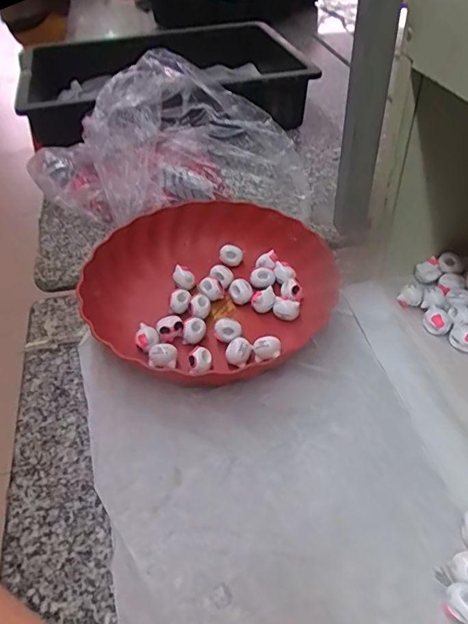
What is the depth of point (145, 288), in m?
0.475
